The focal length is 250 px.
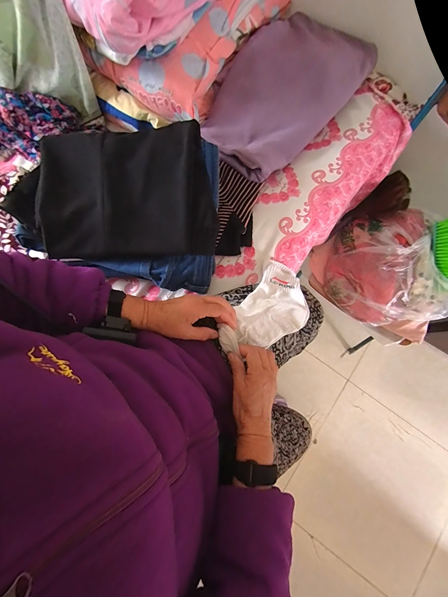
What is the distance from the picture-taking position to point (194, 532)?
26.3 centimetres

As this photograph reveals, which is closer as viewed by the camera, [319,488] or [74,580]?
[74,580]

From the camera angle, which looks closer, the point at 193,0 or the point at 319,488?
the point at 193,0

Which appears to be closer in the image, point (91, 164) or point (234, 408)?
point (234, 408)

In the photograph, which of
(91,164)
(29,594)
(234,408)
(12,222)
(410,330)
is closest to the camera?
(29,594)

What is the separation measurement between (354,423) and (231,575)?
1.04m

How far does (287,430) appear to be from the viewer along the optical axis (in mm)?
578

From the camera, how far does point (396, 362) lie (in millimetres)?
1163

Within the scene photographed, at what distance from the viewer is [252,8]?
23.25 inches

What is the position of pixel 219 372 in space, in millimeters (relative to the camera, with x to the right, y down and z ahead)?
(-7, 122, 420)

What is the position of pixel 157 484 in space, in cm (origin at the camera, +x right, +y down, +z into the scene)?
(-5.0, 13.9, 19.3)

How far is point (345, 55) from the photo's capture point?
603 mm

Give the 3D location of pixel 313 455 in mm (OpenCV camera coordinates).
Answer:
(381, 664, 1081)

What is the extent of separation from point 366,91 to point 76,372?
90.7cm

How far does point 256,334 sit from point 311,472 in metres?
0.96

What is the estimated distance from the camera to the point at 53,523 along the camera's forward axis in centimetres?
14.3

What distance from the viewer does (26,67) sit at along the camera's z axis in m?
0.53

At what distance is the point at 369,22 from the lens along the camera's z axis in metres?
0.84

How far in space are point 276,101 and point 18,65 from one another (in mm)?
545

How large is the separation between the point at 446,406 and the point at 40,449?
1.54 metres

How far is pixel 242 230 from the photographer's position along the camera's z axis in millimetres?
555

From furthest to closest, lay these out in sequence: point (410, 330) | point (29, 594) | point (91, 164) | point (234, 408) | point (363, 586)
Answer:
point (363, 586) > point (410, 330) > point (91, 164) > point (234, 408) > point (29, 594)

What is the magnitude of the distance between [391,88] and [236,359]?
81.5cm
